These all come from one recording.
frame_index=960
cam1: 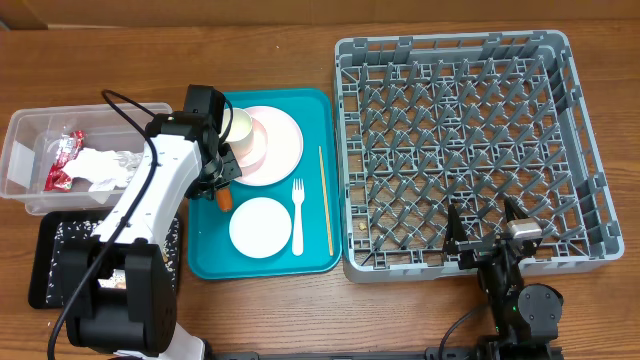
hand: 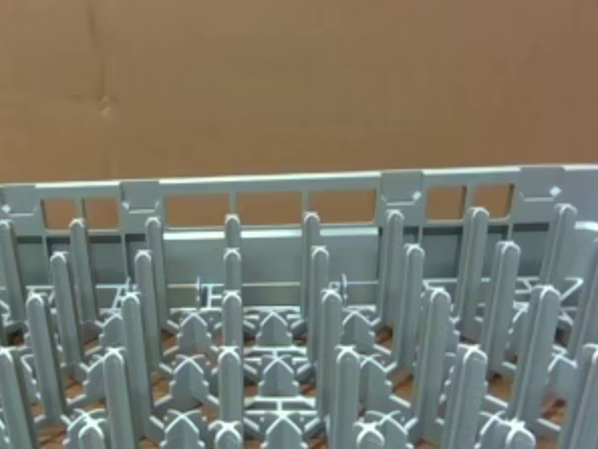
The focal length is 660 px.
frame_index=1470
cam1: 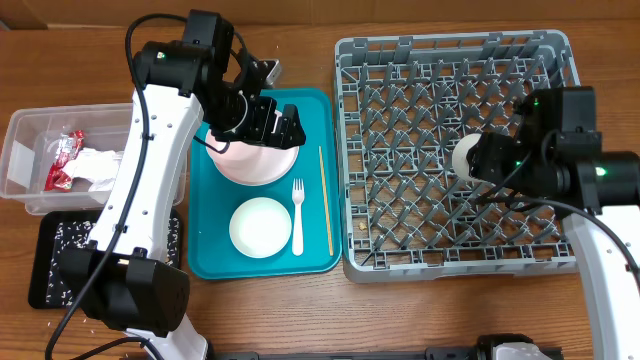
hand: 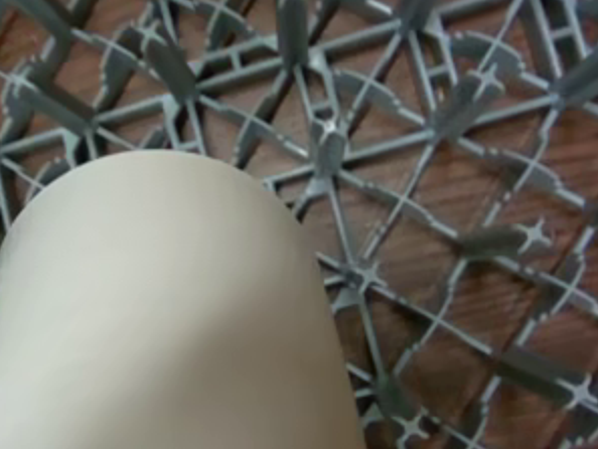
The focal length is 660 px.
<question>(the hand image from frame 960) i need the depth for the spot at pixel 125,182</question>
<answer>46.9 centimetres</answer>
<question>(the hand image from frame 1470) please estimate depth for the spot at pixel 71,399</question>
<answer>6.9 centimetres</answer>
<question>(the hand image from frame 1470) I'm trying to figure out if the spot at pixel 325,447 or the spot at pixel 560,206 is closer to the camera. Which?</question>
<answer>the spot at pixel 325,447</answer>
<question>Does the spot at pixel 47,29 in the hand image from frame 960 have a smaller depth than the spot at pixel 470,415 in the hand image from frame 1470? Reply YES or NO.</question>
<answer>NO</answer>
